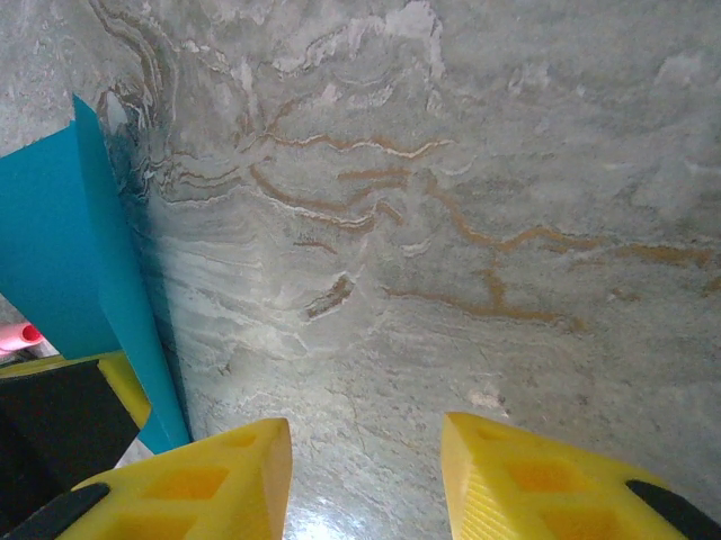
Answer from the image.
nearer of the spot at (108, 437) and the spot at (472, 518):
the spot at (472, 518)
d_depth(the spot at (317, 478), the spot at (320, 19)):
49 millimeters
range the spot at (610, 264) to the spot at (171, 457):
82 millimeters
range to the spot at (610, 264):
77 millimeters
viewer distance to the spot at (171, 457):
73 millimeters
